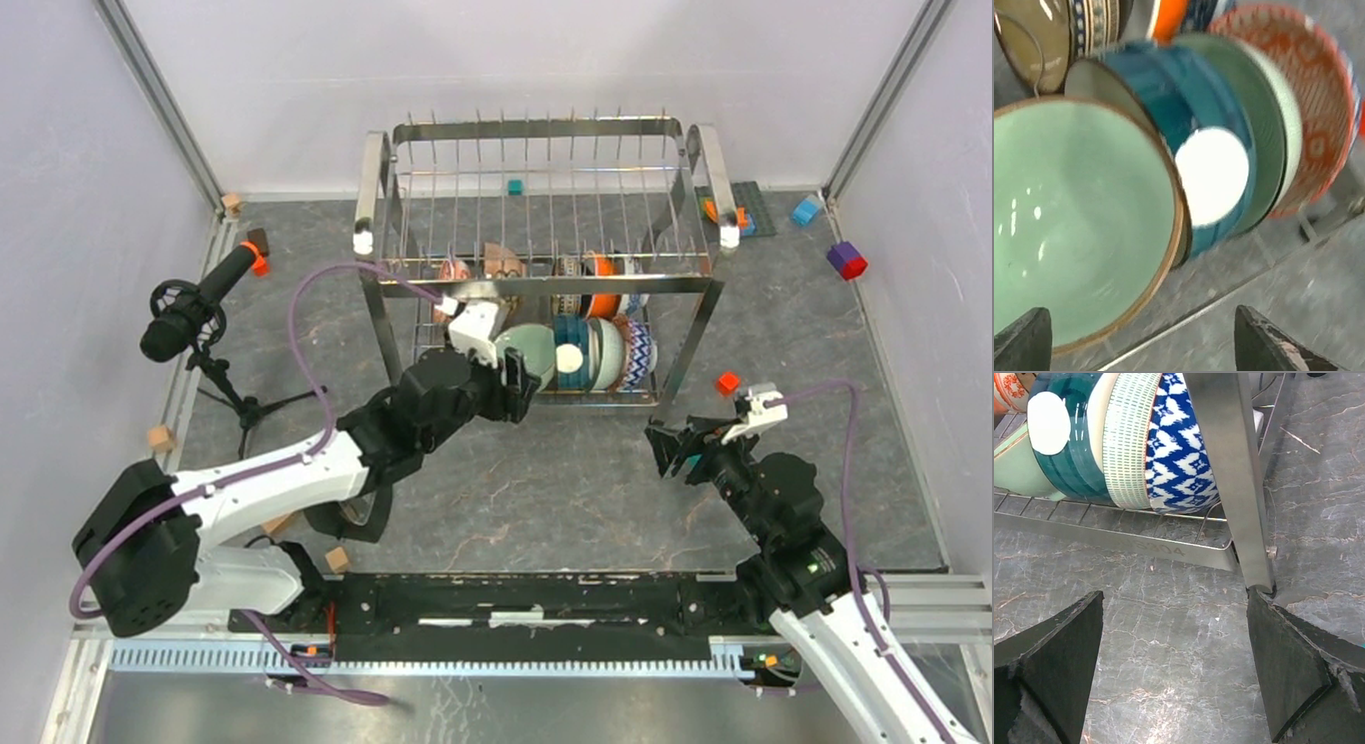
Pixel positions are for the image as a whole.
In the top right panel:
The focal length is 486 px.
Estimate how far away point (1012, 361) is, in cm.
10.5
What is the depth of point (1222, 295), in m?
0.335
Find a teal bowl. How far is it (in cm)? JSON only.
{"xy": [1202, 156], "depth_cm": 19.6}
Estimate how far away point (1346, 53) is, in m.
0.455
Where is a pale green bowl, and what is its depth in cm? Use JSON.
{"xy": [1045, 235], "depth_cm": 24.7}
